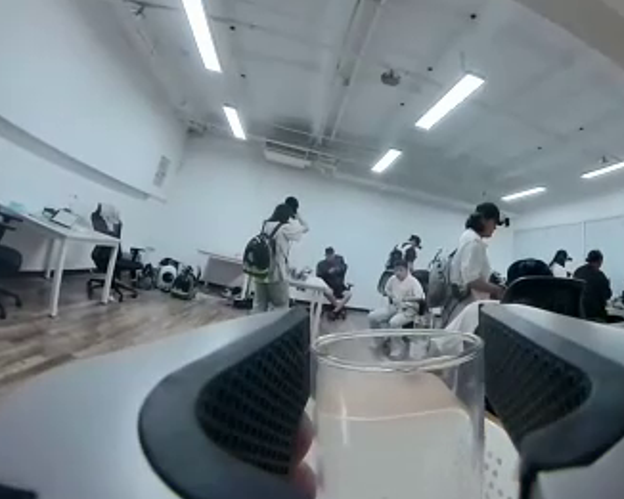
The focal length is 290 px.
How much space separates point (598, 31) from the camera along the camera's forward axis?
21.49 inches

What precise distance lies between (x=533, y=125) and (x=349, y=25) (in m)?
3.386

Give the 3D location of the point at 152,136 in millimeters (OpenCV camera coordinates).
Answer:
(-2896, -1800, 4798)

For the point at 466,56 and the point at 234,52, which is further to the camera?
the point at 234,52

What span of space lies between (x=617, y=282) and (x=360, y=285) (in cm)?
482.9

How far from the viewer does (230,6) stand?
2548 millimetres

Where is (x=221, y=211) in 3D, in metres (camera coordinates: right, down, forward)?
(-1.845, -0.719, 5.992)

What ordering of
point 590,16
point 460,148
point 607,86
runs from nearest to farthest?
point 590,16
point 607,86
point 460,148

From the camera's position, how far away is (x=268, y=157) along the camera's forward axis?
5.749m

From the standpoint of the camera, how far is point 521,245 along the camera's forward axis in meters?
5.371

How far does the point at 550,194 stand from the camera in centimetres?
470.9

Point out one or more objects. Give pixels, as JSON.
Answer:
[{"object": "clear glass cup", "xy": [397, 492]}]

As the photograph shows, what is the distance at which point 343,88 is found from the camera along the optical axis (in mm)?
3788

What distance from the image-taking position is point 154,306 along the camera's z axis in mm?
3905

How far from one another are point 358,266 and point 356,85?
3595mm

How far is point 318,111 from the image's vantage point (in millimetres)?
4655

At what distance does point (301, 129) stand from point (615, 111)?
18.295 feet

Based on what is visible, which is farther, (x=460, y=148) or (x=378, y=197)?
(x=378, y=197)
